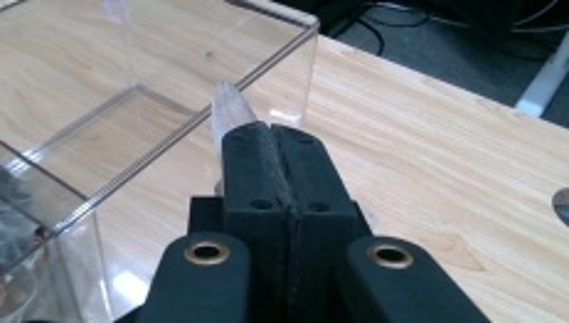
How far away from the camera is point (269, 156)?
10.4 centimetres

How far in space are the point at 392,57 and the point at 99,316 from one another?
61.68 inches

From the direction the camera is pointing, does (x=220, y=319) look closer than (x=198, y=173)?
Yes

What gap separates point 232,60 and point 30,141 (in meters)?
0.150

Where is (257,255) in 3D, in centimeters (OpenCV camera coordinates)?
(-0.4, 1.5, 8.4)

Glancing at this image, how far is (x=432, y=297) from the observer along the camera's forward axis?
2.68 inches

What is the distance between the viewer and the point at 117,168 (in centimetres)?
35.1

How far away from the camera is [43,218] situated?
17.9cm

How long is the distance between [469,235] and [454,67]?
1.442 m

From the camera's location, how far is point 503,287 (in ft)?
1.040

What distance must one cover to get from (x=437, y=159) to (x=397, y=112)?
55 millimetres

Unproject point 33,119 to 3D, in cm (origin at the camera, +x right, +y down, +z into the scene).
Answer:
(-17.0, -2.8, 34.4)

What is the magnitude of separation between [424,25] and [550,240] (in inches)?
63.83

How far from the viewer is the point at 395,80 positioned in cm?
46.2

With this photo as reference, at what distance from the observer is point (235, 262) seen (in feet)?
0.238

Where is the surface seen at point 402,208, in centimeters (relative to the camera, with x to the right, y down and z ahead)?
(7.4, 3.0, 35.3)

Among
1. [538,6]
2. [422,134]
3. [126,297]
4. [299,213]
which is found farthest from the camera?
[538,6]

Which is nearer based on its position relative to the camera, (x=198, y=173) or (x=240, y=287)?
(x=240, y=287)

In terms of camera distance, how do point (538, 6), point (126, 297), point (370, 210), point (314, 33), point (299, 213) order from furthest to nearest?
point (538, 6) → point (370, 210) → point (314, 33) → point (126, 297) → point (299, 213)

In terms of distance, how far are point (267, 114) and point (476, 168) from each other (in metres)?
0.178

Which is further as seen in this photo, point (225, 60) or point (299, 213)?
point (225, 60)

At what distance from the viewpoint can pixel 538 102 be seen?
1.527 meters

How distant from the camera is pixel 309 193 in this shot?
0.293ft
